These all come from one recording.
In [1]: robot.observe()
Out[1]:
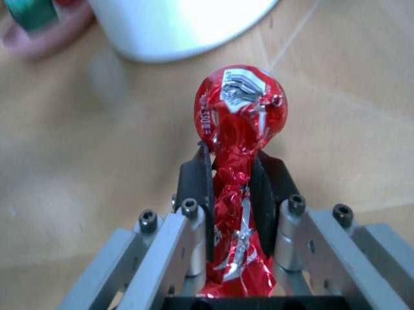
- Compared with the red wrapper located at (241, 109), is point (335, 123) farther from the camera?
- Yes.
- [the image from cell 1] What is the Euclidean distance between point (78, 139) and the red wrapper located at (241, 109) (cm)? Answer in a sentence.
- My estimate is 26.3 centimeters.
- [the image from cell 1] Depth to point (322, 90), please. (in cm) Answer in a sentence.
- The camera is 21.7 centimeters from point (322, 90).
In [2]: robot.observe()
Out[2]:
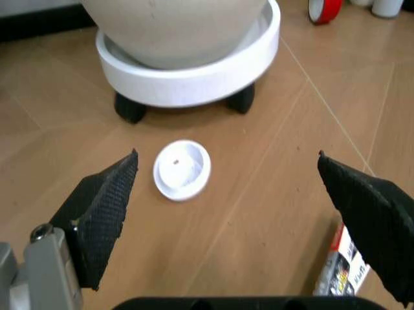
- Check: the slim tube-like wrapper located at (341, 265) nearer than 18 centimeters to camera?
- No.
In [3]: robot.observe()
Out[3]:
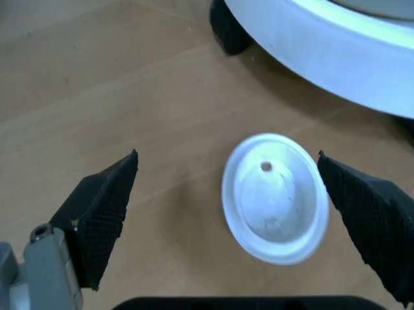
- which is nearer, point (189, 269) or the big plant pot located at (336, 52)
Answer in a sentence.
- The big plant pot located at (336, 52) is nearer.
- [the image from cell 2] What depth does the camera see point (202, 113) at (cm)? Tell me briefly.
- Close to 44.4 centimeters.
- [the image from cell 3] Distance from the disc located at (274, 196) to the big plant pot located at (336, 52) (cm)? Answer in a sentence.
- I'd say 10.8 centimeters.
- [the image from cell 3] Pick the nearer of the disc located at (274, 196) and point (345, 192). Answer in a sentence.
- Point (345, 192) sits closer.
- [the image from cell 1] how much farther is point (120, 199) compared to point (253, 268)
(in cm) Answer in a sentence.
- My estimate is 10.8 centimeters.
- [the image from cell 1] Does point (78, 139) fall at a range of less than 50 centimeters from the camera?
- Yes.
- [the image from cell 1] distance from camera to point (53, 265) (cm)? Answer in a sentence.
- Point (53, 265) sits about 21.0 centimeters away.
